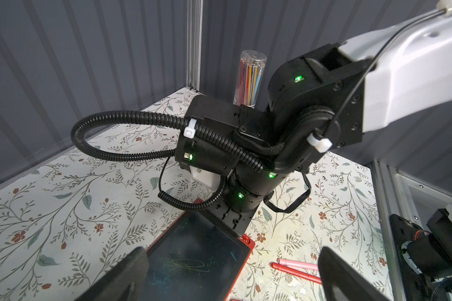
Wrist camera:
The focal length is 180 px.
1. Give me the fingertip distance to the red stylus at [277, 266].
That's about 10.4 in.
